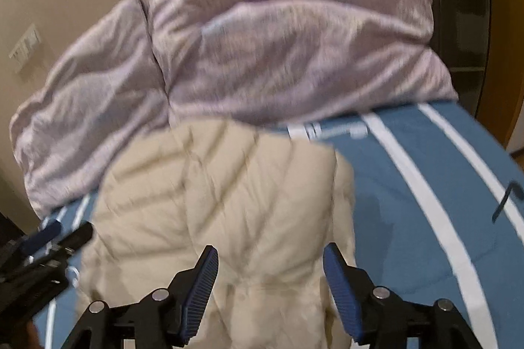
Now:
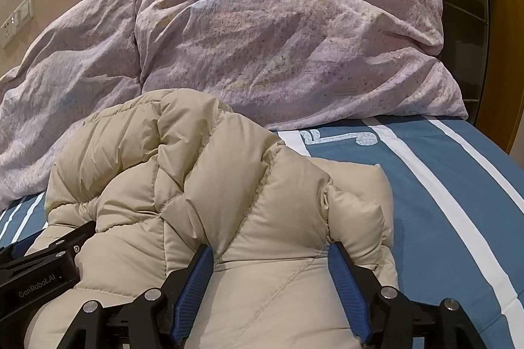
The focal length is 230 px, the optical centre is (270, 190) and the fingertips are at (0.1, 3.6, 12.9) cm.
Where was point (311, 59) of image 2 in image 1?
[309, 67]
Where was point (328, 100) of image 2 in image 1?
[326, 100]
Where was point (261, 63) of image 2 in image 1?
[268, 74]
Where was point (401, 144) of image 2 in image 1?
[388, 133]
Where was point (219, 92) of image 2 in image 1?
[237, 101]
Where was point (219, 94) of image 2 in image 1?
[237, 103]
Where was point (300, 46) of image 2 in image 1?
[298, 57]
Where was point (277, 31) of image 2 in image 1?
[278, 48]
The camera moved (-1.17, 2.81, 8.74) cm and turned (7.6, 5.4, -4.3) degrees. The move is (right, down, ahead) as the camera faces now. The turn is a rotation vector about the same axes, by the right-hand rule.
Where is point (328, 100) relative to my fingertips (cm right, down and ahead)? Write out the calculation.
Match in image 1: (326, 100)
Lens distortion: small
Corrected for the turn = (326, 100) rotated by (-7.6, -5.4, 4.3) degrees = (307, 138)
Shift in y = 138 − 100 = 38 px
Pixels from centre = 138 − 190 = -52 px
Depth = (focal length × move down − pixels from centre × move ahead) / shift = (230 × 2.81 − (-52) × 8.74) / 38 = (646.3 − (-454.48)) / 38 = 1100.78 / 38 = 29.0 cm
Right of the camera ≈ 7.8 cm
Down from the camera ≈ -12.2 cm
From the fingertips = (right, down, depth) − fingertips = (7.8, -12.2, 29.0) − (0.1, 3.6, 12.9) = (7.7, -15.8, 16.1) cm
Between the fingers? no
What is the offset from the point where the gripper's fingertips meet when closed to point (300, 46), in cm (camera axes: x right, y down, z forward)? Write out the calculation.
Match in image 1: (298, 57)
Lens distortion: too large to triangulate
Depth ≈ 25.4 cm
Right of the camera ≈ 3.8 cm
Down from the camera ≈ -18.7 cm
From the fingertips = (right, down, depth) − fingertips = (3.8, -18.7, 25.4) − (0.1, 3.6, 12.9) = (3.7, -22.3, 12.5) cm
Between the fingers? no
